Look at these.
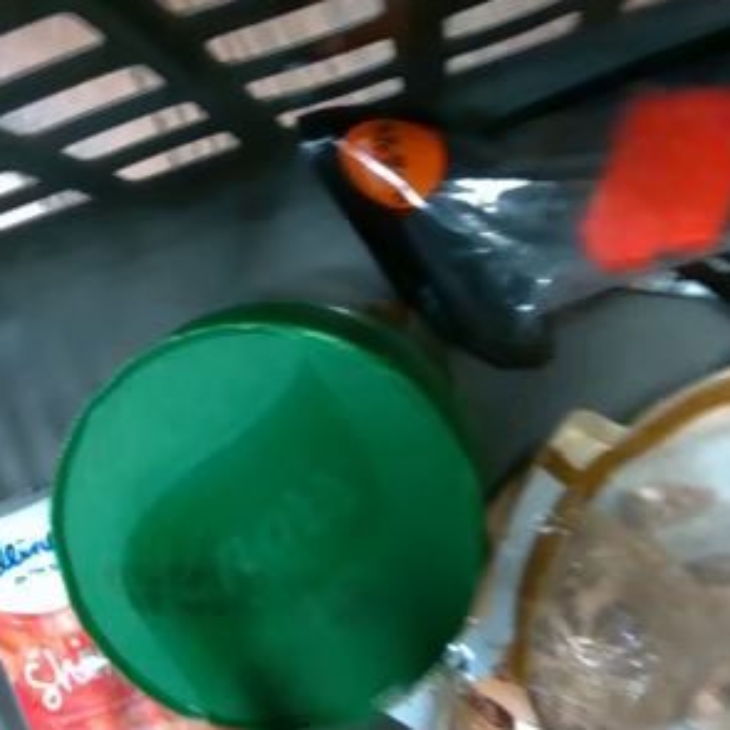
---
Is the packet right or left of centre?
right
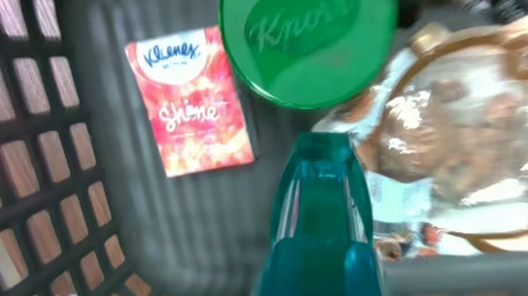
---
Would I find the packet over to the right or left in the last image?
left
